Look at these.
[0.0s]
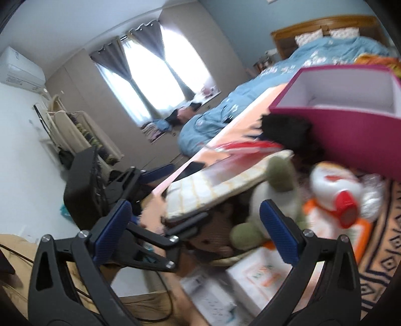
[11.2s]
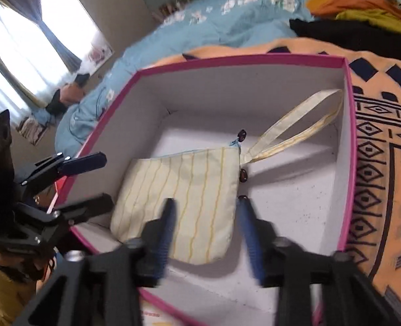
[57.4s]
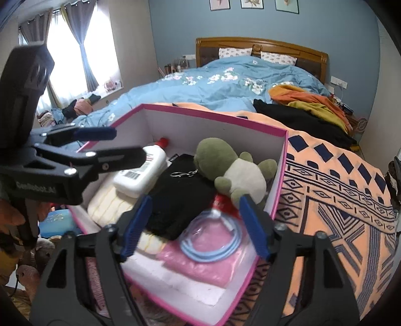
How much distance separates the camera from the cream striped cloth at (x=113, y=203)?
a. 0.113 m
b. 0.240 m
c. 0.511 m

b. 0.240 m

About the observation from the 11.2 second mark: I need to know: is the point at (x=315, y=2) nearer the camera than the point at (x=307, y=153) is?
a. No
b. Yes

a. No

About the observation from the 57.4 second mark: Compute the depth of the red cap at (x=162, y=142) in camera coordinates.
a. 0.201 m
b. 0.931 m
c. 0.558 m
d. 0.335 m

d. 0.335 m

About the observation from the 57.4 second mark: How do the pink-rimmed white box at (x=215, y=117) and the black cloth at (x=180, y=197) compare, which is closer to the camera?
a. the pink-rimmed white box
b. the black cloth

b. the black cloth

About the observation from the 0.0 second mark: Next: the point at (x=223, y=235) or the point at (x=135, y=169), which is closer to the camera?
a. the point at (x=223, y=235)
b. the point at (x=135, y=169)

a. the point at (x=223, y=235)

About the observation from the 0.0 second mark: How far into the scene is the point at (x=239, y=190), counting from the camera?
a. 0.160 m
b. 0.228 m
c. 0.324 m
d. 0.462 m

a. 0.160 m

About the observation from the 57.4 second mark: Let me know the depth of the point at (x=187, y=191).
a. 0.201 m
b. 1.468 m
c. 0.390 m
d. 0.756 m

a. 0.201 m

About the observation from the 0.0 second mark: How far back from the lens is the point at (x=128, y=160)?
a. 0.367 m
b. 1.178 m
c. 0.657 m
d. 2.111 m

d. 2.111 m

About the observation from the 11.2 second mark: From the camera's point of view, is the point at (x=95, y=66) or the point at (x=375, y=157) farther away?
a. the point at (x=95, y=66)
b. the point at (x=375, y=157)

a. the point at (x=95, y=66)

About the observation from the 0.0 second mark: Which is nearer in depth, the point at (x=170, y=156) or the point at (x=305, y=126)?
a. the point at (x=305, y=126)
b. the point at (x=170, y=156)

a. the point at (x=305, y=126)

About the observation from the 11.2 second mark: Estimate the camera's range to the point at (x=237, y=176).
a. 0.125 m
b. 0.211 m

b. 0.211 m

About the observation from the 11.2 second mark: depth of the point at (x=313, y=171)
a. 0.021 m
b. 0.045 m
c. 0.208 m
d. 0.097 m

c. 0.208 m

